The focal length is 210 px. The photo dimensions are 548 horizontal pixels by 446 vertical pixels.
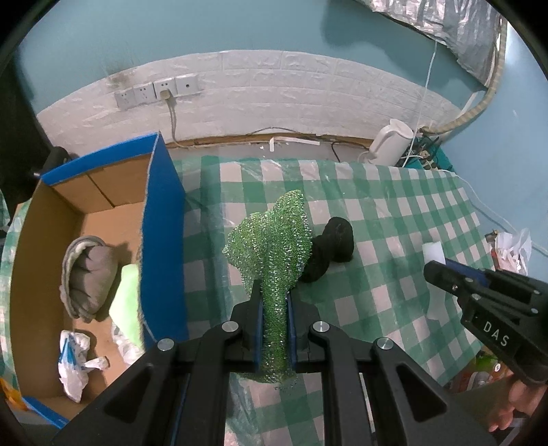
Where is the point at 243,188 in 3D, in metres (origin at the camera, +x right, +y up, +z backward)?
(-0.039, 0.059, -0.281)

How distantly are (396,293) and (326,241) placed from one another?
0.471 feet

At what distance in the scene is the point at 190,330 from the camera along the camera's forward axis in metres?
0.20

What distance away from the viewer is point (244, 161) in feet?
0.97

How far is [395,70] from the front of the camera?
542mm

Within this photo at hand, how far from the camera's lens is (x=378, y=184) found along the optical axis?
0.33 metres

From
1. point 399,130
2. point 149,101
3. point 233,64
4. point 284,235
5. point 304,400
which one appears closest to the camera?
point 284,235

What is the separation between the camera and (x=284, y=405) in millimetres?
172

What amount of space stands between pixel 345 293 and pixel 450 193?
1.261ft

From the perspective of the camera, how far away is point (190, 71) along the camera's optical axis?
52.5 cm

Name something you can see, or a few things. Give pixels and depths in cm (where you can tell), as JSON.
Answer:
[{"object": "blue-walled cardboard box", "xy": [164, 219], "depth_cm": 18.3}, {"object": "green mesh scrubber", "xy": [271, 246]}]

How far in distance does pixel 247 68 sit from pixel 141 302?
752 millimetres

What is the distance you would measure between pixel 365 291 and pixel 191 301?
22.1cm

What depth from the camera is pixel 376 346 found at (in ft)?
0.21

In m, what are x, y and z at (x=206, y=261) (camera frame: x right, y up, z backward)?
(-0.075, -0.035, -0.233)

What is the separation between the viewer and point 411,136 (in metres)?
0.65

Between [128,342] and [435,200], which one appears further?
[435,200]

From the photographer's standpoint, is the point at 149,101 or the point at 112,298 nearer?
the point at 112,298
